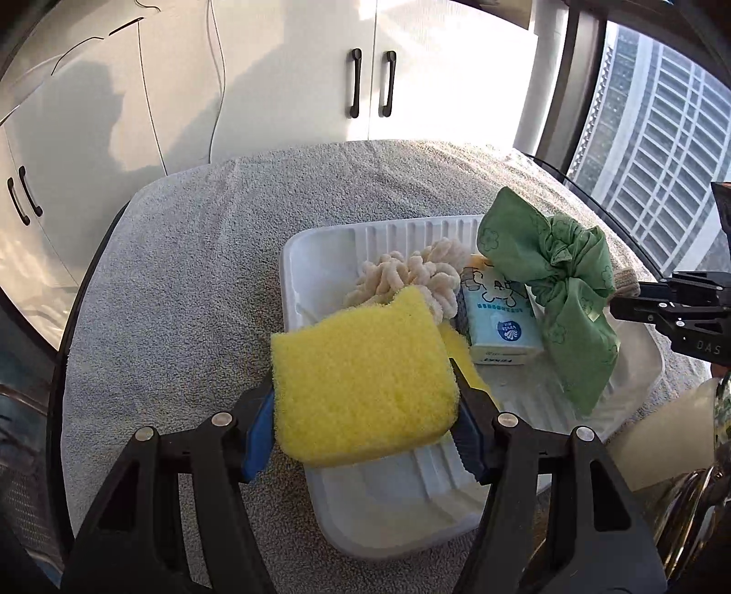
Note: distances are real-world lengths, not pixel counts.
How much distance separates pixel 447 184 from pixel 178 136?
1.421 ft

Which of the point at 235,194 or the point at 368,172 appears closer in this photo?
the point at 235,194

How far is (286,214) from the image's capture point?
0.836 ft

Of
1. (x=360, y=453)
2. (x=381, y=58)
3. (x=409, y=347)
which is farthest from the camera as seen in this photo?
(x=381, y=58)

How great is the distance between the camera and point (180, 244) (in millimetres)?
223

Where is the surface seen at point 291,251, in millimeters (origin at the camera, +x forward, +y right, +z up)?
(175, -46, 26)

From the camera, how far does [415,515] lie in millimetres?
105

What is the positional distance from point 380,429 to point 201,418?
0.111 meters

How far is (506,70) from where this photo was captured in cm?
40.1

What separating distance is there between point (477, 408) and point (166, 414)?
16.6 cm

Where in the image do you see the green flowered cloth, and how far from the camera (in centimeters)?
(553, 283), 14.2 centimeters

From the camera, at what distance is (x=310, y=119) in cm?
41.3

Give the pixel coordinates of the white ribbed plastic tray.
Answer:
(319, 255)

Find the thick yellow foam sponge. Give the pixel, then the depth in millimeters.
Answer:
[360, 379], 94 millimeters

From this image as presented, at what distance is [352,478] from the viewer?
118mm

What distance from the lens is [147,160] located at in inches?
13.62

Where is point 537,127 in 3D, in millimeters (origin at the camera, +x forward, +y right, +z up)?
(514, 437, 410)

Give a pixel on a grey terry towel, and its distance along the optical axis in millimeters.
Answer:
[205,273], 201 millimeters

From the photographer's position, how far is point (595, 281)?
12.2 centimetres

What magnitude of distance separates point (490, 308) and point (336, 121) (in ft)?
1.412

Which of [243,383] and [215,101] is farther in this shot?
[215,101]
